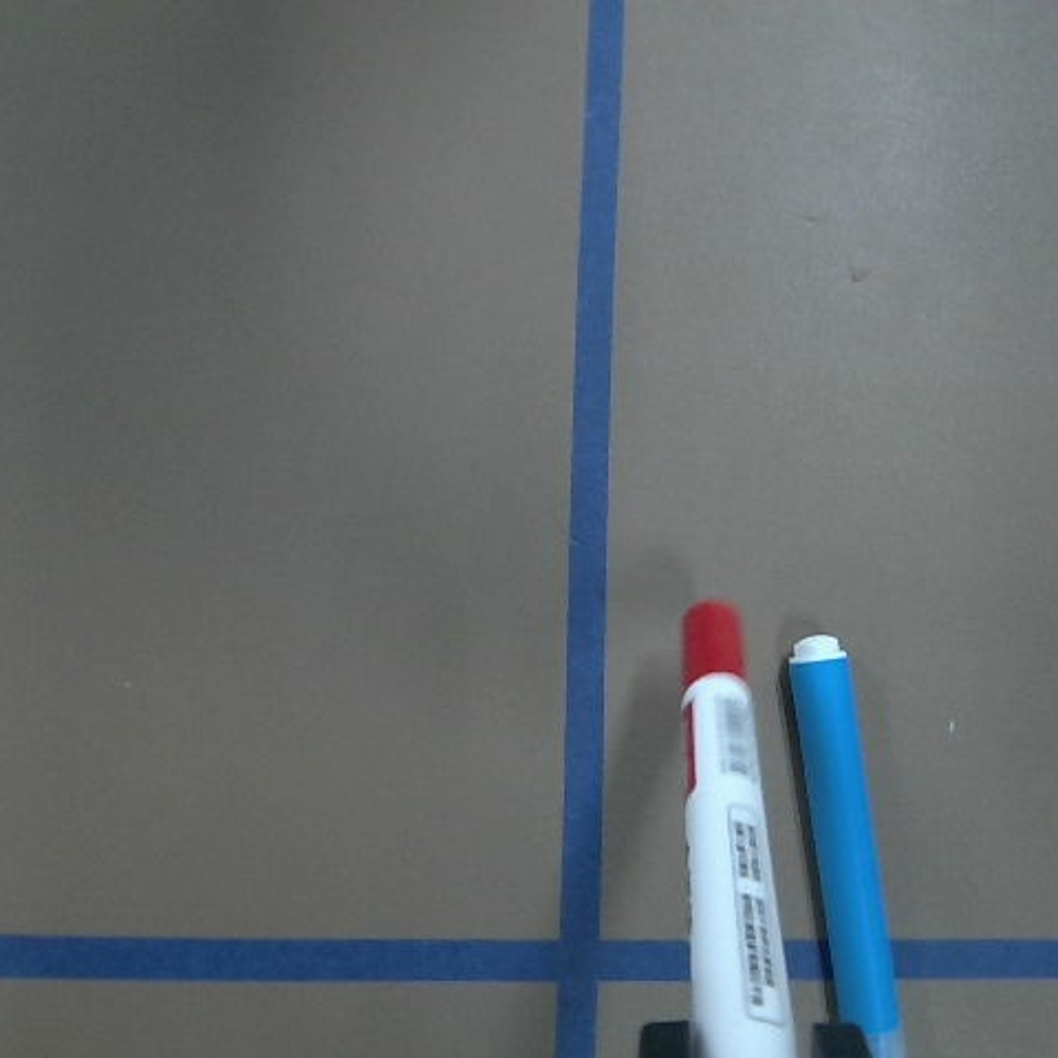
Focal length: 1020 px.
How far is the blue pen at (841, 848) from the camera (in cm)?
24.6
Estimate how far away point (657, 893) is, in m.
0.262
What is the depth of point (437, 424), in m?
0.274
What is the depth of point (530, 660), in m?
0.267
